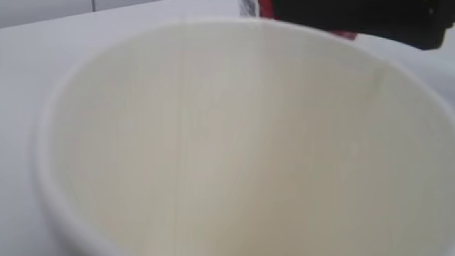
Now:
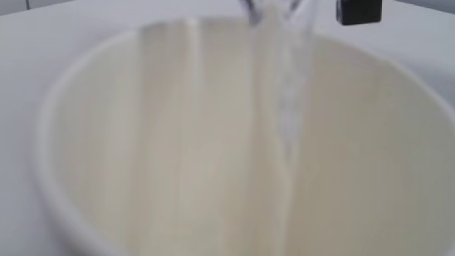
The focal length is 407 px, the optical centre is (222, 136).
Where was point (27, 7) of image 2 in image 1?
[93, 10]
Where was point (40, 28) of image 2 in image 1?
[106, 30]
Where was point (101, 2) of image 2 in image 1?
[162, 7]
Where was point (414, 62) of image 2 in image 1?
out of view
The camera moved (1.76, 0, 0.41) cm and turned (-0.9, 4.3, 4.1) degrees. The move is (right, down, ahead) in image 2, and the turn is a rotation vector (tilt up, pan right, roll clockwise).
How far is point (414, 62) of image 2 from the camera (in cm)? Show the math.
Same point in image 1: out of view, so can't triangulate
Depth by eye ≈ 36.6 cm
